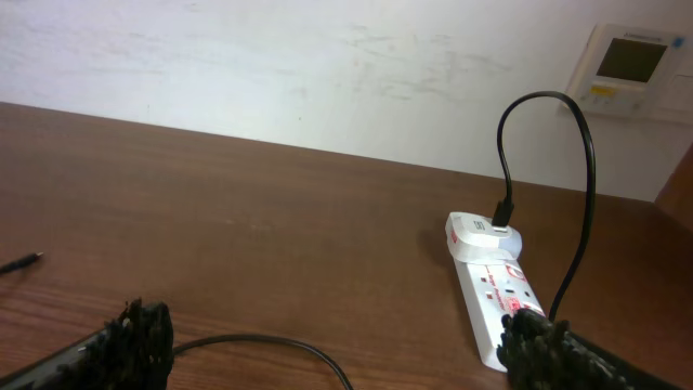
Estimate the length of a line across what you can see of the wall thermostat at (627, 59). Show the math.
Real size ≈ 12.9 cm
Edges: (620, 116), (632, 27)
Size in pixels = √((632 − 620)² + (116 − 27)²) = 90 px
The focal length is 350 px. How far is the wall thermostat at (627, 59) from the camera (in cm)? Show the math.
Distance from the camera = focal length × real size / size in pixels = 350 × 12.9 / 90 = 50.2 cm
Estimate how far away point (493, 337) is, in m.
0.286
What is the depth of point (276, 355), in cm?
27.1
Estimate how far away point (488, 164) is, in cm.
62.0
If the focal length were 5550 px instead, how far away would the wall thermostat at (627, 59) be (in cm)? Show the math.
Distance from the camera = focal length × real size / size in pixels = 5550 × 12.9 / 90 = 795.5 cm
